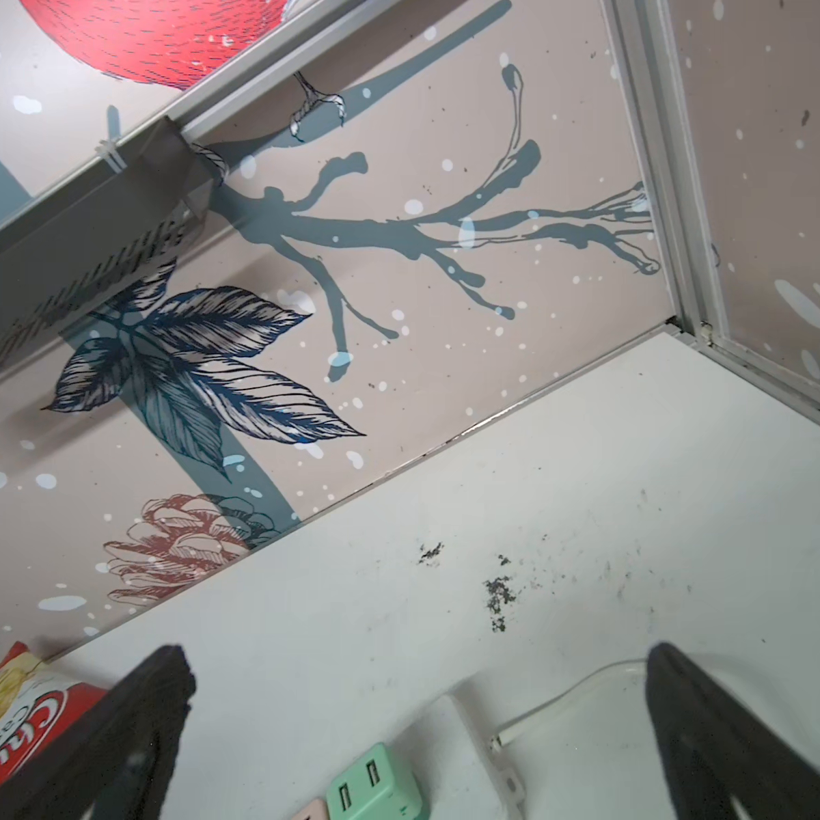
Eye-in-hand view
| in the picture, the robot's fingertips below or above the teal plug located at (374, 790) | above |
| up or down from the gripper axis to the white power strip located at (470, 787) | down |
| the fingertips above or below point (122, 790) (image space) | above |
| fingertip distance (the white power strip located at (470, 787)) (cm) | 23.5 |
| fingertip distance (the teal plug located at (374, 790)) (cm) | 20.9 |
